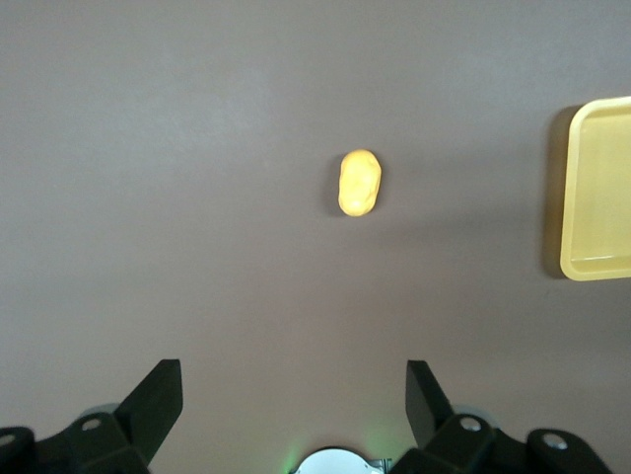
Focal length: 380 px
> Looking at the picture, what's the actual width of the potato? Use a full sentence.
In reality, the potato is 5.7 centimeters wide.
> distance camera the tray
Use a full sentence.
The image puts the tray at a depth of 55.7 centimeters.
